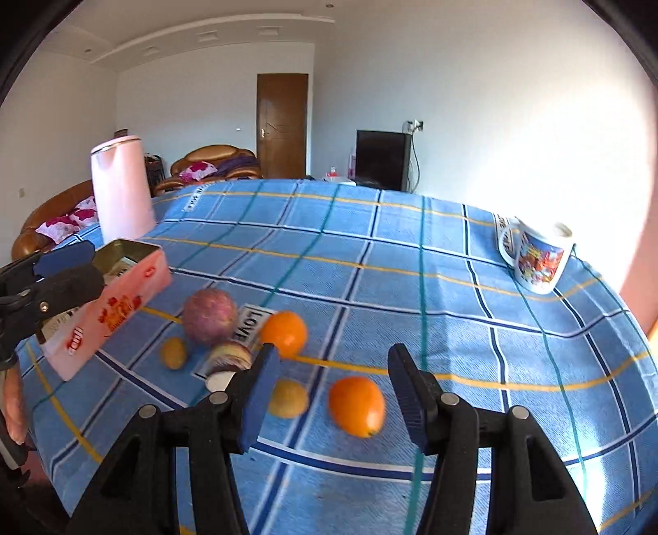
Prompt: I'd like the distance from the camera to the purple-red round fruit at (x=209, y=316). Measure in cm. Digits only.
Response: 17.5

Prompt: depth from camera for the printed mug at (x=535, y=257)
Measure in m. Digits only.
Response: 0.261

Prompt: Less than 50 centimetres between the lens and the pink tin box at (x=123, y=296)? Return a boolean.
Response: True

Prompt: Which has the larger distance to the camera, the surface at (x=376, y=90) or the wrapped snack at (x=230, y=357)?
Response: surface at (x=376, y=90)

